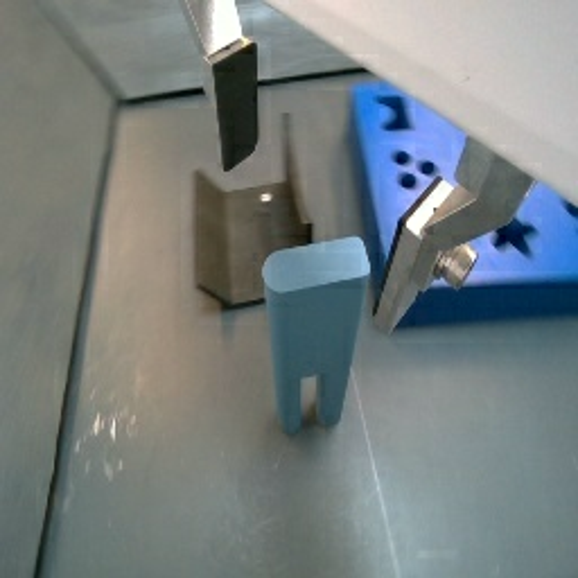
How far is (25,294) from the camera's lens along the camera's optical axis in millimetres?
310

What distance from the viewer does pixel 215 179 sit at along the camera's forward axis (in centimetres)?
42.9

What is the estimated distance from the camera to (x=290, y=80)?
51.7cm

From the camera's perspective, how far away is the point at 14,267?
1.027 feet

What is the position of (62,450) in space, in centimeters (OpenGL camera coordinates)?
(-18.2, -9.9, -28.9)

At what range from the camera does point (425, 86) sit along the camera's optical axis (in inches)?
2.77

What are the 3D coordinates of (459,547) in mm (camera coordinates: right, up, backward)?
(127, -137, -250)

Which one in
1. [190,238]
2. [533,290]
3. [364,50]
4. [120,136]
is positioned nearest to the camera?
[364,50]

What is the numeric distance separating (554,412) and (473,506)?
0.099m

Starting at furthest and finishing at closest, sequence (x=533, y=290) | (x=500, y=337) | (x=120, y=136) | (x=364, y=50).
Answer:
(x=120, y=136) > (x=500, y=337) > (x=533, y=290) > (x=364, y=50)

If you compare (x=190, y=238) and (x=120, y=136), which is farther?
(x=120, y=136)

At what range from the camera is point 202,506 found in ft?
0.876

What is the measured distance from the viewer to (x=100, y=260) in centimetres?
37.7

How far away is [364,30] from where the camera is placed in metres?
0.075

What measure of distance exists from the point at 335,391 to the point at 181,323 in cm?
16.3

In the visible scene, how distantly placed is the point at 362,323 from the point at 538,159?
0.910 ft

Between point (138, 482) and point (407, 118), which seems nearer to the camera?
point (138, 482)

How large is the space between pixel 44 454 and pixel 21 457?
1.5 centimetres

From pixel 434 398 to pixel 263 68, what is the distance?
405 millimetres

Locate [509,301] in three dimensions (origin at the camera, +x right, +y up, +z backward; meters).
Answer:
(0.200, -0.007, -0.309)

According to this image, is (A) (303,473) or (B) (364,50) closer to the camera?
(B) (364,50)

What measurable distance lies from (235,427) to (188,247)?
0.163 meters

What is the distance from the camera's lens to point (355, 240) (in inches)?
7.11
